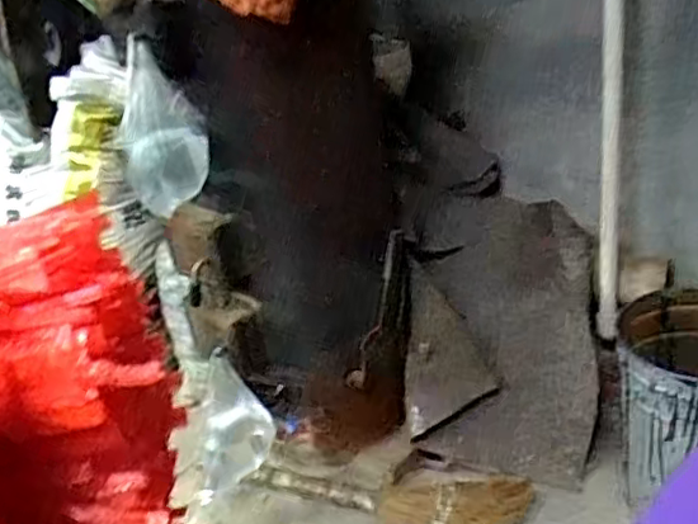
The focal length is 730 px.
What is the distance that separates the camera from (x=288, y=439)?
1519mm

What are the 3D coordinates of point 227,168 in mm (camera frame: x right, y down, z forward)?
(-212, -164, 1275)

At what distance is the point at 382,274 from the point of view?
132.8cm

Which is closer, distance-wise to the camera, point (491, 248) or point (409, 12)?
point (409, 12)

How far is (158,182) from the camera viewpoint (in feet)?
3.486

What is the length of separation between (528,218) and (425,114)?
27.9cm

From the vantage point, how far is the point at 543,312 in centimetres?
140.6

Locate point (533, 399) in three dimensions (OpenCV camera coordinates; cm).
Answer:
(36.3, 27.0, 142.8)

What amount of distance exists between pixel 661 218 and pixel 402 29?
602mm

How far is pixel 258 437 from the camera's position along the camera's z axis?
54.05 inches

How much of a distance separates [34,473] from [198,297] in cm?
98.8

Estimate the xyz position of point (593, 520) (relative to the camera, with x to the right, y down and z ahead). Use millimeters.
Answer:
(446, 473, 1325)

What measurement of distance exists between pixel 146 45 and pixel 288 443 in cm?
84.2

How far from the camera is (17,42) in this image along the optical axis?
1531 mm

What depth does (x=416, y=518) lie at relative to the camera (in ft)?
4.400

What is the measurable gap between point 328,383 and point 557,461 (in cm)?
47.5

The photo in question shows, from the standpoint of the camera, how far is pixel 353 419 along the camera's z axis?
148.2 cm

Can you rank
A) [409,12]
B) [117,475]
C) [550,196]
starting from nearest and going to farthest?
[117,475] < [409,12] < [550,196]

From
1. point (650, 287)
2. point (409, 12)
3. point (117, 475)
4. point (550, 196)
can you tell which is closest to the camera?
point (117, 475)

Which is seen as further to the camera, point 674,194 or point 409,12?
point 674,194

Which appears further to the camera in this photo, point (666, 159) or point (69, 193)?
point (69, 193)

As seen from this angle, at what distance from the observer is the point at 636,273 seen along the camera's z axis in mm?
1332

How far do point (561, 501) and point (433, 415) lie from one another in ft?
0.943
